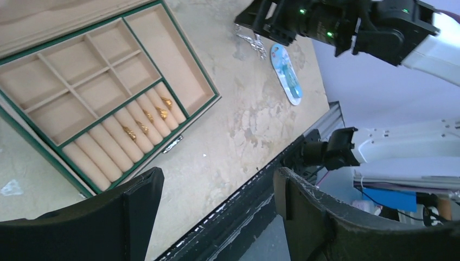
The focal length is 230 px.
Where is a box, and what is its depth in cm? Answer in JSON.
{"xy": [107, 89], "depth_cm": 27.7}
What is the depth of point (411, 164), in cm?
74.4
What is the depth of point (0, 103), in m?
0.20
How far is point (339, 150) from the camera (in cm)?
51.5
